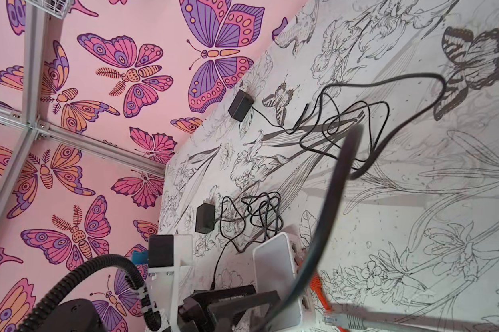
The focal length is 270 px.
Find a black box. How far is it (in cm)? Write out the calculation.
Position in the image: (204, 213)
Edge pixels: (204, 233), (206, 203)
Span in pixels = √((206 − 204)² + (233 − 203)²) = 30 px
Actual span ≈ 5.6 cm
Depth = focal length × actual span ÷ span in pixels = 270 × 5.6 ÷ 30 = 50.4 cm
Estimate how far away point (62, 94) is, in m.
0.692
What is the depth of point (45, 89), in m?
0.678
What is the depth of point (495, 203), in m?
0.201
